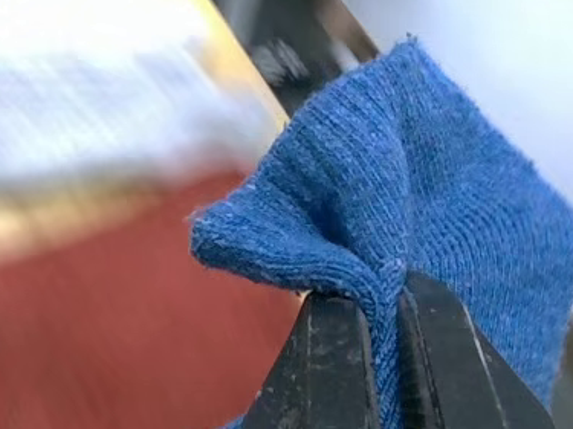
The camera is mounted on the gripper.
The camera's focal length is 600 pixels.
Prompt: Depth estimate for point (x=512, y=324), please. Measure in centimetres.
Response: 11cm

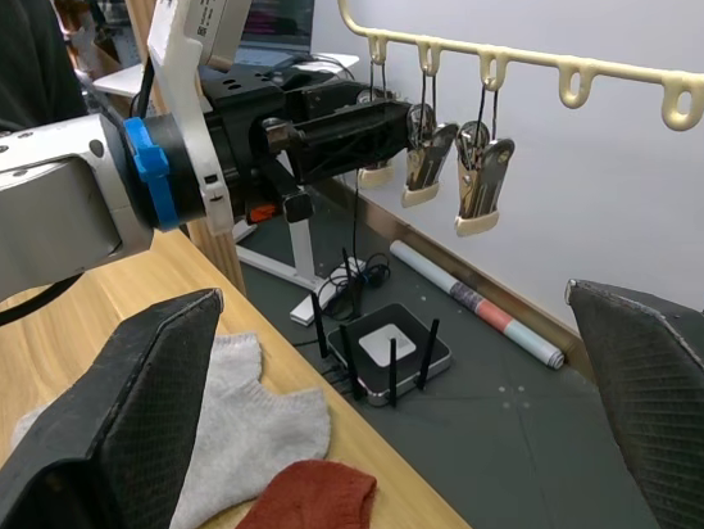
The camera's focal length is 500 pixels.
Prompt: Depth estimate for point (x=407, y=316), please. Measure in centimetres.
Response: 126cm

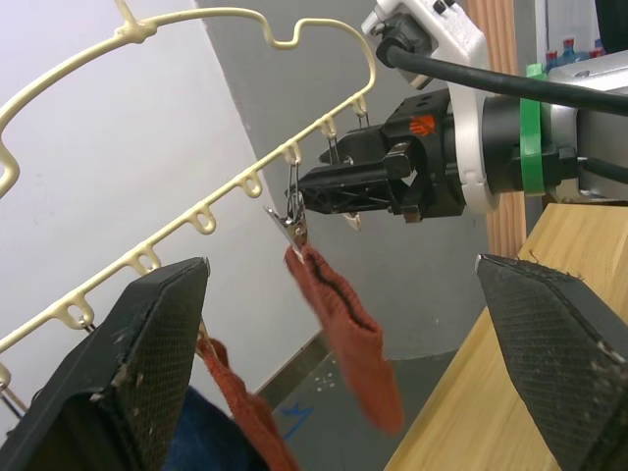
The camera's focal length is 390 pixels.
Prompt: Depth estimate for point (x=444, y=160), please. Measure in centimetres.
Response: 18cm

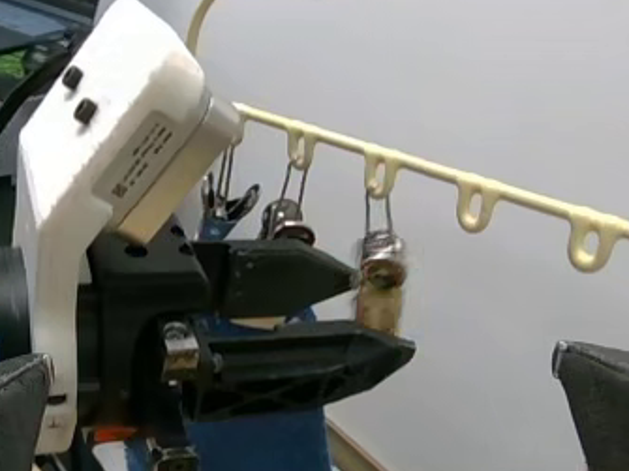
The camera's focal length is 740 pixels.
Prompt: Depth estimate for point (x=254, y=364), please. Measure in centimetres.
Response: 20cm

